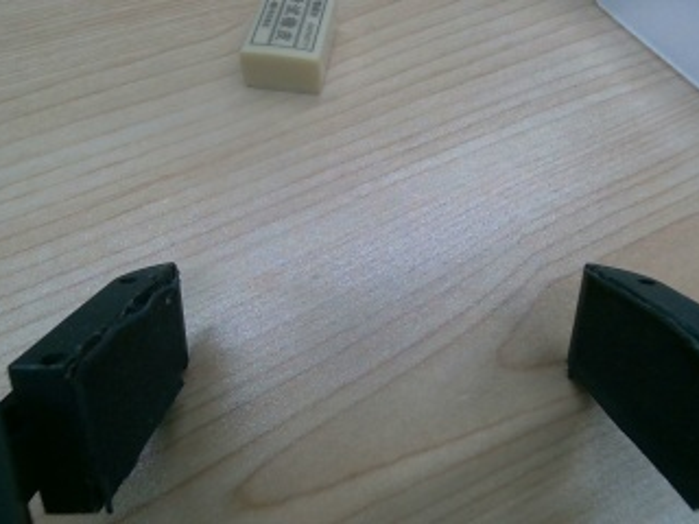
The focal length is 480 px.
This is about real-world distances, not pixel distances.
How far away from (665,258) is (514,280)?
0.125ft

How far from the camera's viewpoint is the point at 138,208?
0.385 feet

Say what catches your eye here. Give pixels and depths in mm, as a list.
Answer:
- small eraser (291, 42): 129 mm

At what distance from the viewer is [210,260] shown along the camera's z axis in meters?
0.11

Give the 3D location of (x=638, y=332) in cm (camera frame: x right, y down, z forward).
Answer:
(4.4, 1.1, 7.4)

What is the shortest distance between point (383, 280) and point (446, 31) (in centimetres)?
9.2

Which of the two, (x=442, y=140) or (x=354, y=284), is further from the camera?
(x=442, y=140)

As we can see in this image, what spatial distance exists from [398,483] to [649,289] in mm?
56

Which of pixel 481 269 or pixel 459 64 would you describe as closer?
pixel 481 269

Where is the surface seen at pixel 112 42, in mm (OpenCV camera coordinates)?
(-75, -69, 146)

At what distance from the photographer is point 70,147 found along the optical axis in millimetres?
126

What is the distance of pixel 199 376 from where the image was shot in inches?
3.89

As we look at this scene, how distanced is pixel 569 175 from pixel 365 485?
0.09 meters

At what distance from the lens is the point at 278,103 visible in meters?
0.14

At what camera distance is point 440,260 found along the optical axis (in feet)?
0.37

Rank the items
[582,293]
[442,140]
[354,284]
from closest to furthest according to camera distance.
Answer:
[582,293]
[354,284]
[442,140]

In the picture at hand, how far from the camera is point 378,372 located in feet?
0.33

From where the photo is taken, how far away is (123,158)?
4.90 inches
